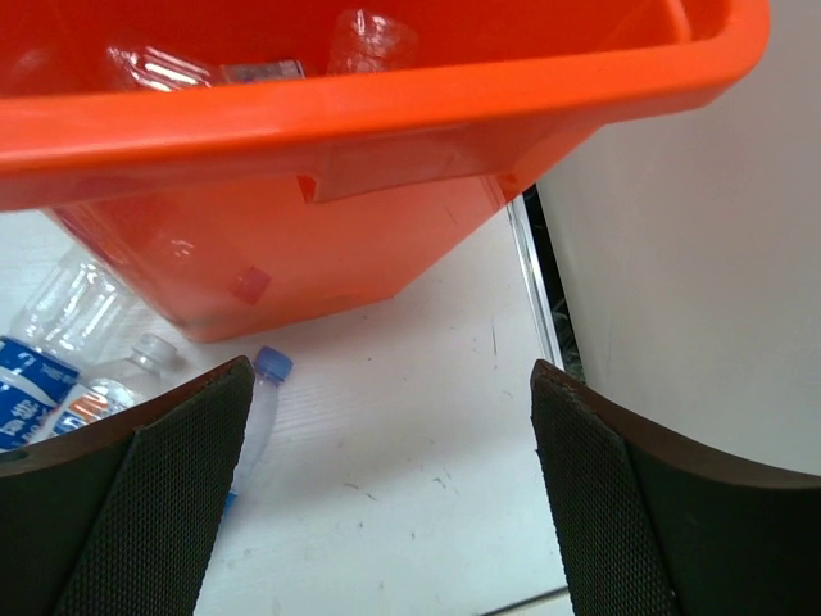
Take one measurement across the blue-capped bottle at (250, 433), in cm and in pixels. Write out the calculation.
Actual size ~ 14.6 cm
Edges: (227, 510), (277, 351)
Size in the image = sqrt((277 - 227)**2 + (510 - 351)**2) = 167 px
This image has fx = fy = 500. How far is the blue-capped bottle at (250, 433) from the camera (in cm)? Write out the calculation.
Depth = focal length * actual size / size in the image = 500 * 14.6 / 167 = 43.7 cm
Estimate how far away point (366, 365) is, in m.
0.50
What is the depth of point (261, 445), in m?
0.45
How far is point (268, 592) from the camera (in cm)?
42.8
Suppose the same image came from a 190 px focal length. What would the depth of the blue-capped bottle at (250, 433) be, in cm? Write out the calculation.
Depth = focal length * actual size / size in the image = 190 * 14.6 / 167 = 16.6 cm
